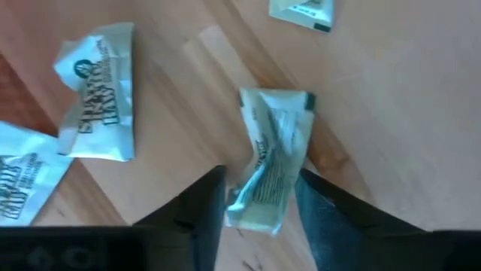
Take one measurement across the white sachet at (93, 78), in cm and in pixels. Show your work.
True size ≈ 5.4 cm
Edges: (93, 31), (93, 157)
Size in pixels = 157 - 31 = 126 px
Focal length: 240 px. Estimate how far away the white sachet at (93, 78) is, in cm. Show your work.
Depth = focal length · true size / size in pixels = 240 · 5.4 / 126 = 10.3 cm
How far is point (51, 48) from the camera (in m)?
0.109
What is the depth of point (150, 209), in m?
0.114
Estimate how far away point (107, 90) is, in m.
0.103
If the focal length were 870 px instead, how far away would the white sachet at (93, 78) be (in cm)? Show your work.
Depth = focal length · true size / size in pixels = 870 · 5.4 / 126 = 37.3 cm
